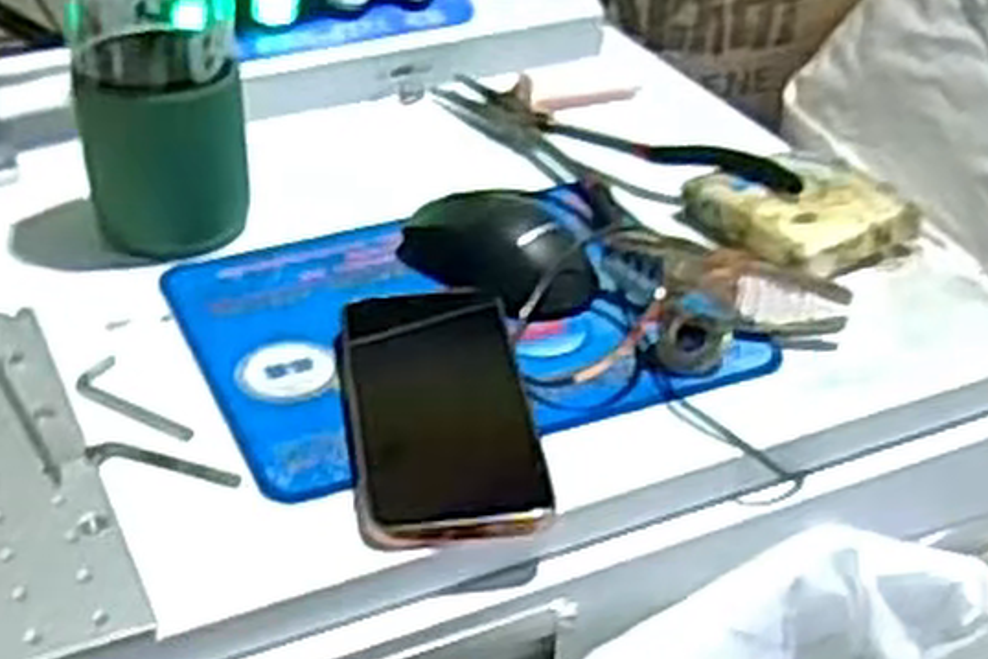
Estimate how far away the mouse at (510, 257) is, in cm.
75.7
